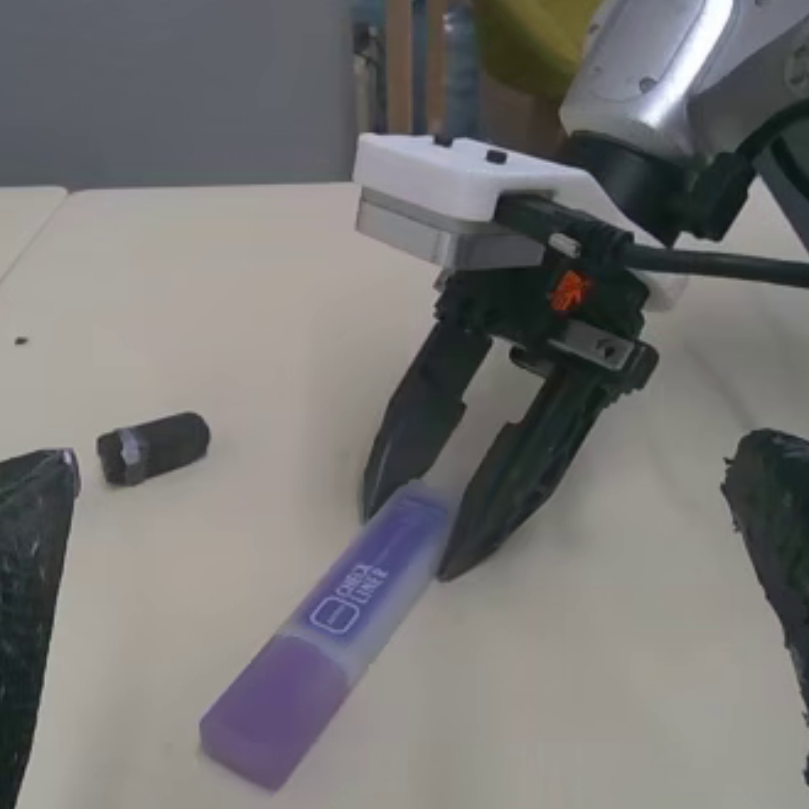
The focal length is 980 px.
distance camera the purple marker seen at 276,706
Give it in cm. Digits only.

26.4

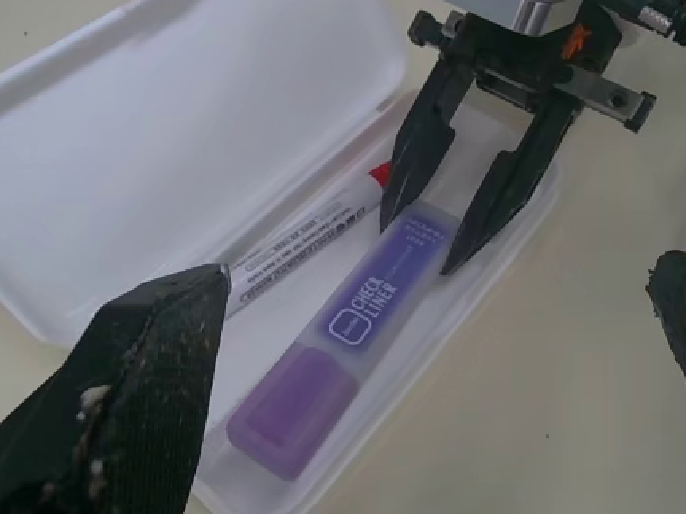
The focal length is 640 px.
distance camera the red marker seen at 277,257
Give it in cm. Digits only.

26.5

